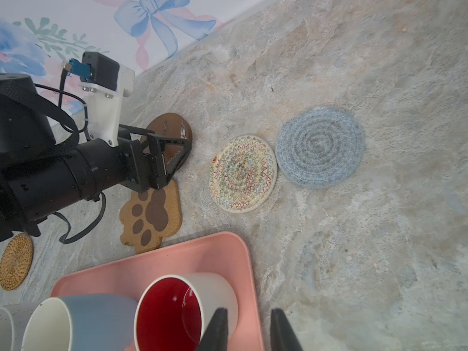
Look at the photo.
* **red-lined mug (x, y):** 169,326
